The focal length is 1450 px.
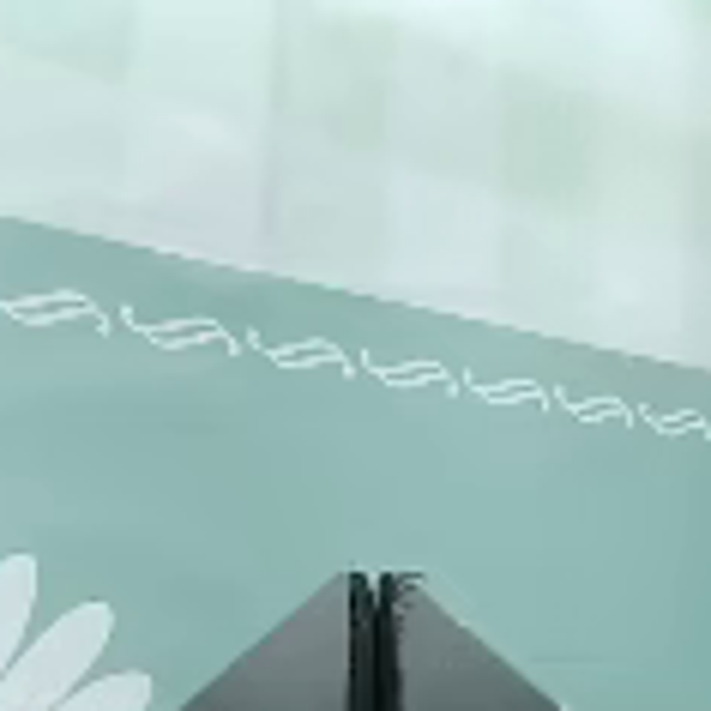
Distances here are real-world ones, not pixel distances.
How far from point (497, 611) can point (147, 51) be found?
17.7 centimetres

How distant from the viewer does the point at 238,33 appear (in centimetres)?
37.9

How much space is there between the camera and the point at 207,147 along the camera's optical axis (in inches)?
14.50

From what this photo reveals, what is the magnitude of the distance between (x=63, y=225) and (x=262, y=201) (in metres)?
0.056

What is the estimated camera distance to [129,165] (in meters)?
0.354

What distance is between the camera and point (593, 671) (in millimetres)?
418

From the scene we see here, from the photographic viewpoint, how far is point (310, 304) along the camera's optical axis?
0.379 meters

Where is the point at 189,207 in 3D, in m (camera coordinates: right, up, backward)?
(-0.041, 0.037, -0.363)

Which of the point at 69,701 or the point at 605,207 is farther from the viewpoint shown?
the point at 605,207

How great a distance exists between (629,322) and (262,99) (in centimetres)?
14.0

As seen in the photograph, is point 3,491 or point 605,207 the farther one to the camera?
point 605,207

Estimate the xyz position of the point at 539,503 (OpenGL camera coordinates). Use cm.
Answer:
(5.3, -4.3, -41.5)

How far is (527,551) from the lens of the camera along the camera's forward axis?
0.410 meters

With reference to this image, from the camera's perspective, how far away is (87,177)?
34.7cm

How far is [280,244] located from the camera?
377 millimetres

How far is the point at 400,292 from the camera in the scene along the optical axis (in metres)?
0.397

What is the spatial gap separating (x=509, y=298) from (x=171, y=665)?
5.86 inches

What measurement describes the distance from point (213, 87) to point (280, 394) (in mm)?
80

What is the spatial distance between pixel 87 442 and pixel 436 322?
112 millimetres

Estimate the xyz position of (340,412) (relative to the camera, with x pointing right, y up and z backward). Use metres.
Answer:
(-0.004, -0.015, -0.380)
